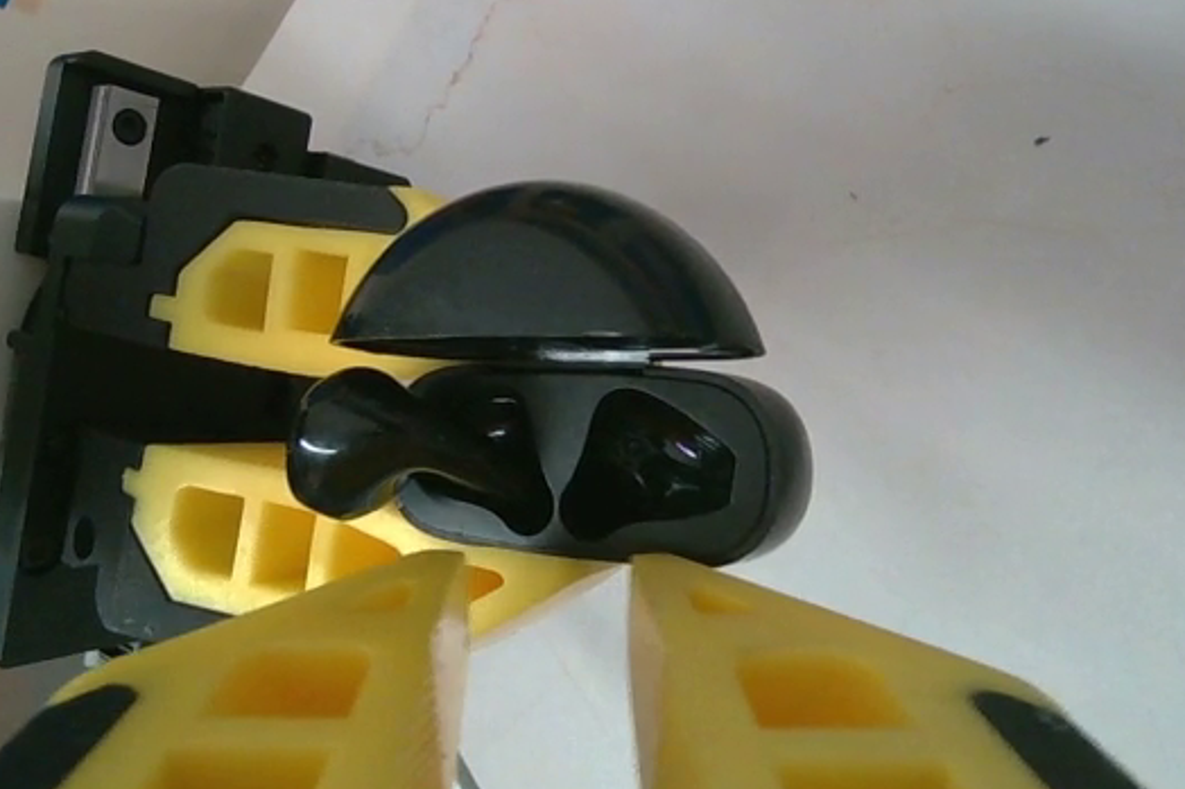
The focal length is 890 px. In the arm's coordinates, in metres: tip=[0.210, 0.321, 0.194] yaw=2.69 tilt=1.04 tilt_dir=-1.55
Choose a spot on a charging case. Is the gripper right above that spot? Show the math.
Charging case: at (722, 480)
Going straight down, the gripper lands at: (583, 597)
Error right in the picture: about 0.021 m
Error up in the picture: about 0.009 m
Picture right, in the arm's axes = (cos(yaw), sin(yaw)) = (cos(2.69), sin(2.69)) = (-0.900, 0.436)
Picture up, in the arm's axes = (-sin(yaw), cos(yaw)) = (-0.436, -0.900)
Move = error right * picture right + error up * picture up = 0.021 * (-0.900, 0.436) + 0.009 * (-0.436, -0.900) = (-0.023, 0.001) m
New position = tip + move = (0.210, 0.321) + (-0.023, 0.001) = (0.187, 0.322) m
Length of the move = sqrt((-0.023)^2 + 0.001^2) = 0.023 m
Lined up (within 0.02 m)? 0.023 >= 0.02, so no
